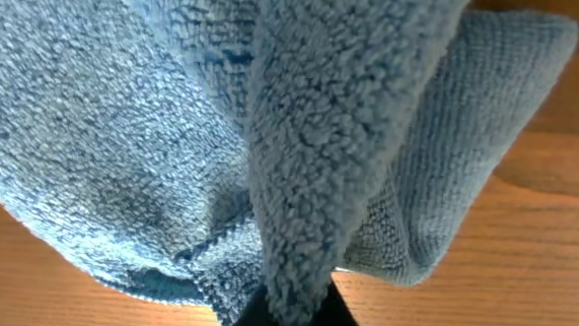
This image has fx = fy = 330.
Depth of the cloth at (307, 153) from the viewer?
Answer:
Around 0.076 m
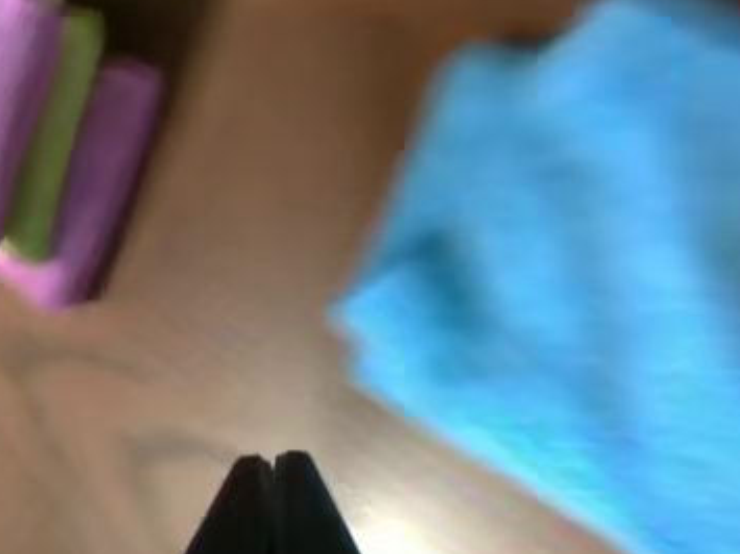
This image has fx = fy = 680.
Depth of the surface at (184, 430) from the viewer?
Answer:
Around 0.292 m
